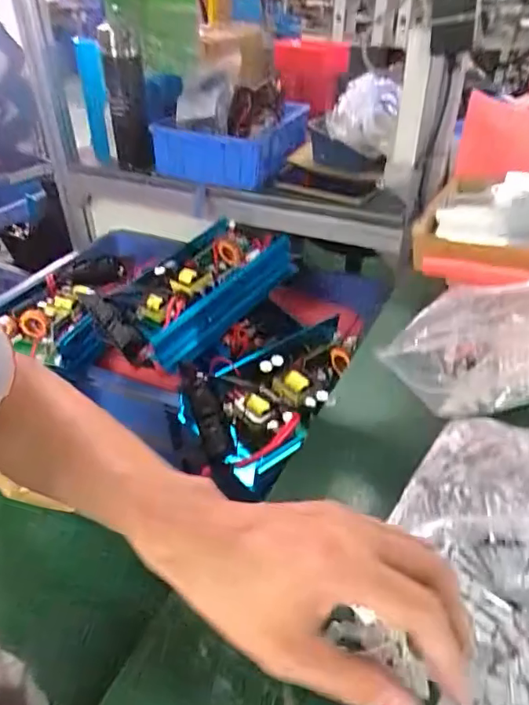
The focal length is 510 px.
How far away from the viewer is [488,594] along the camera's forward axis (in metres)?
0.312

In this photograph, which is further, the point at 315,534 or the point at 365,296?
the point at 365,296

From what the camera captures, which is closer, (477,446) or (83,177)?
(477,446)

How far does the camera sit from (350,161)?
0.954 meters

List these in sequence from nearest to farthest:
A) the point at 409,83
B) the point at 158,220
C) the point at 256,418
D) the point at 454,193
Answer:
the point at 256,418 → the point at 454,193 → the point at 409,83 → the point at 158,220

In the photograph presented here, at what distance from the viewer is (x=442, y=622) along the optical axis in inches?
8.78

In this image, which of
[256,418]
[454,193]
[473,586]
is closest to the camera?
[473,586]

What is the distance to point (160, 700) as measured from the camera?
278mm

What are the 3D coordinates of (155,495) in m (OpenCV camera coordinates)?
(-0.060, 0.079, 0.284)

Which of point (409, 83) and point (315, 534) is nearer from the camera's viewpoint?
point (315, 534)

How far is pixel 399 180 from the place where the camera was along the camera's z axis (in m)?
0.878

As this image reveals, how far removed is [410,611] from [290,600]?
0.051 metres

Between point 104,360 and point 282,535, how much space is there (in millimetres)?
530

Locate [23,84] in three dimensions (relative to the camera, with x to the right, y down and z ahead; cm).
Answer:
(-107.9, -120.2, 230.6)

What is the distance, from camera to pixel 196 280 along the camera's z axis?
75.1 centimetres

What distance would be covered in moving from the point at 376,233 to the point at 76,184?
1.953ft

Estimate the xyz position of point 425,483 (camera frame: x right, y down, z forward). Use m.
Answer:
(0.116, 0.095, 0.373)

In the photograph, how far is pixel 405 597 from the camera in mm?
219

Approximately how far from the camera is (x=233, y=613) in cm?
23.8

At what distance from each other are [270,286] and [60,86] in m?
0.545

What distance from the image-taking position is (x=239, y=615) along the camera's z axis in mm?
236

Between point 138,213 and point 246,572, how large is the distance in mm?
922

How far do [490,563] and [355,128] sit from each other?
766 mm
